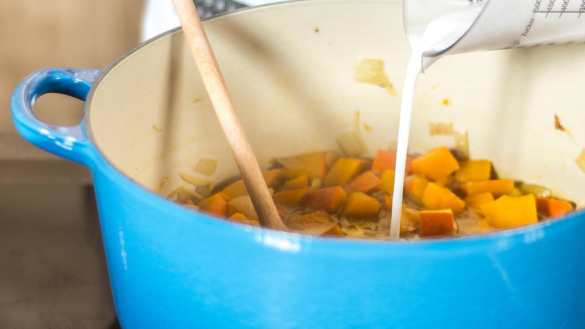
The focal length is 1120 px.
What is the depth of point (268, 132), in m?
0.561
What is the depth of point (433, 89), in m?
0.562
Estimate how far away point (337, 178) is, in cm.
55.8
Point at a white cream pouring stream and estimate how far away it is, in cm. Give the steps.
Position in the image: (418, 65)
Endpoints: (391, 236), (448, 13)
Apparent size = sqrt((448 - 391)^2 + (236 - 13)^2) = 230 px
True size: about 10.0 cm
Distance = focal length * true size / apparent size = 1120 * 10.0 / 230 = 48.7 cm
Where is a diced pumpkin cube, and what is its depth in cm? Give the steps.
Position in the image: (489, 187)
Endpoints: (462, 188), (514, 186)
Apparent size = sqrt((514 - 462)^2 + (188 - 186)^2) = 52 px
True size: about 2.5 cm
Distance = focal length * true size / apparent size = 1120 * 2.5 / 52 = 53.8 cm
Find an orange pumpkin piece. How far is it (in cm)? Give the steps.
Position in the image: (511, 211)
Endpoints: (483, 214), (535, 209)
Apparent size = sqrt((535 - 483)^2 + (214 - 209)^2) = 52 px
True size: about 2.4 cm
Distance = focal length * true size / apparent size = 1120 * 2.4 / 52 = 51.7 cm
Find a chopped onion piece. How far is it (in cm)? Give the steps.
Position in the image: (353, 140)
Endpoints: (352, 157), (355, 111)
Apparent size = sqrt((355 - 352)^2 + (157 - 111)^2) = 46 px
True size: about 2.4 cm
Distance = focal length * true size / apparent size = 1120 * 2.4 / 46 = 58.4 cm
